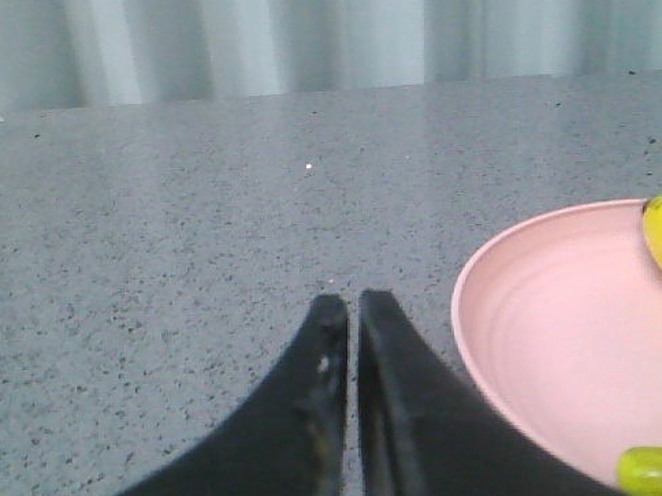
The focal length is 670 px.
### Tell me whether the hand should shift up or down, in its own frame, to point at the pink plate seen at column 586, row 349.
Down.

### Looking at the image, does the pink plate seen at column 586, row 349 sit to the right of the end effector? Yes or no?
Yes.

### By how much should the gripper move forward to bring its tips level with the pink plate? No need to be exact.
~146 millimeters.

